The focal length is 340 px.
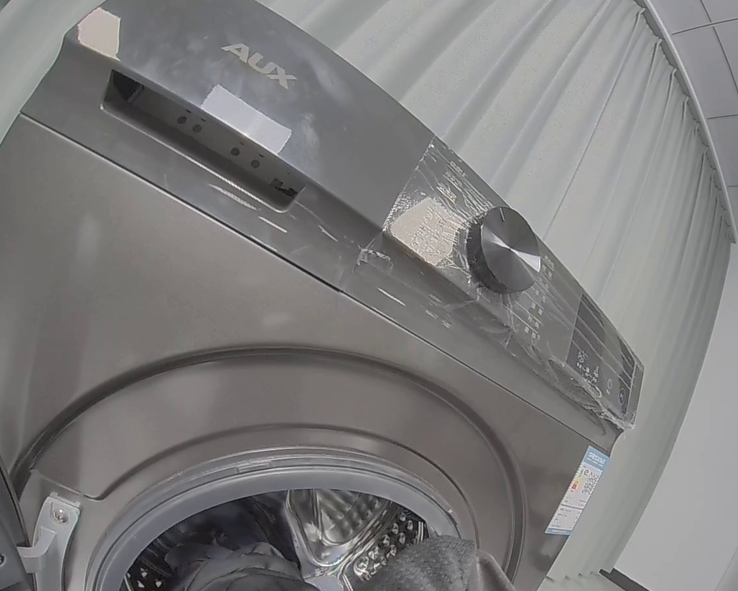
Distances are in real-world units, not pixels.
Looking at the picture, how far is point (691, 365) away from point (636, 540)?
127.0 cm

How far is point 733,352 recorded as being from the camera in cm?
148.6

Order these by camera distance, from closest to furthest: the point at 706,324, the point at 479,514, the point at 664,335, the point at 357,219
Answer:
the point at 357,219, the point at 479,514, the point at 664,335, the point at 706,324

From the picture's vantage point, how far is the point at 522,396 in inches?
9.58

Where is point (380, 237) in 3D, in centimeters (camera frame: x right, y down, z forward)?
(0.6, -3.2, 19.4)

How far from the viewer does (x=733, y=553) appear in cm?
83.6

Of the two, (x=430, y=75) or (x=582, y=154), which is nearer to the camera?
(x=430, y=75)

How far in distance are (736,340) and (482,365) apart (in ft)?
9.143

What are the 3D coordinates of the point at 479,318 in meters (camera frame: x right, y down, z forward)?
(0.074, 0.014, 0.221)

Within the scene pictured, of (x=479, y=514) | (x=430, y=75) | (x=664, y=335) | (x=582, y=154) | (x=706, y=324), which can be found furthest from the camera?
(x=706, y=324)

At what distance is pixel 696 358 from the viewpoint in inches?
61.81

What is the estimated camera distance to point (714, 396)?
146.4 centimetres

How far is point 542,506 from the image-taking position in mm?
266

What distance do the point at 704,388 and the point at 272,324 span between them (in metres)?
2.752

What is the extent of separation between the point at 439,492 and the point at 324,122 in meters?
0.262

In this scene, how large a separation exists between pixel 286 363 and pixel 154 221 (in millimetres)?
101

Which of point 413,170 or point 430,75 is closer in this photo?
point 413,170

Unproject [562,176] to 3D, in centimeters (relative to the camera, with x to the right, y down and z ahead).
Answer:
(61.8, -42.6, 101.0)

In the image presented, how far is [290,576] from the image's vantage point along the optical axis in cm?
35.9

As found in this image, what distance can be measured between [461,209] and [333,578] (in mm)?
638

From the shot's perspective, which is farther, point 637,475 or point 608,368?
point 637,475

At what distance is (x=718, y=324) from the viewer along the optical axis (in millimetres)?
1673

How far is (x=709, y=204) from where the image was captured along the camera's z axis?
1.570m
